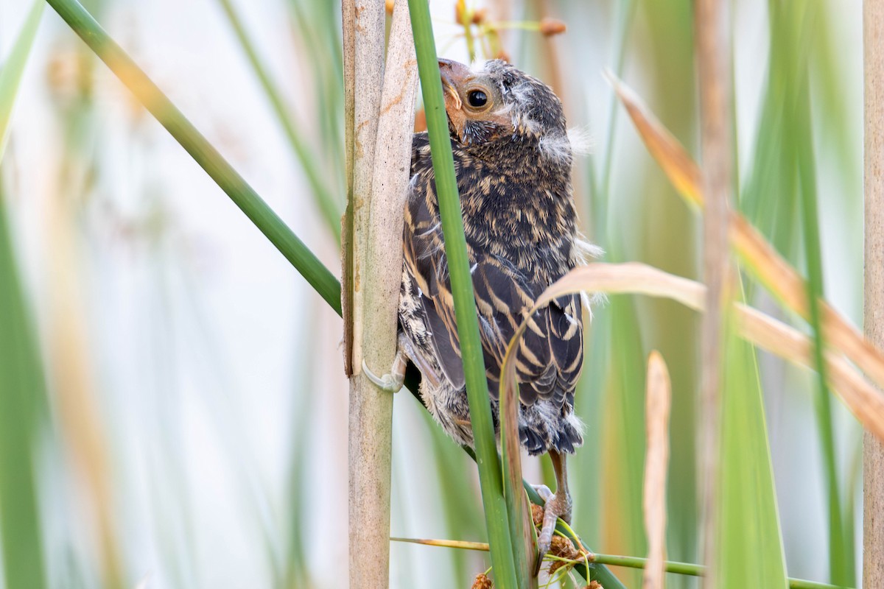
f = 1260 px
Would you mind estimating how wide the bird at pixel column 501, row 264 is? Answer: 50 mm
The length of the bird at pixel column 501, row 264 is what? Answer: 130 mm
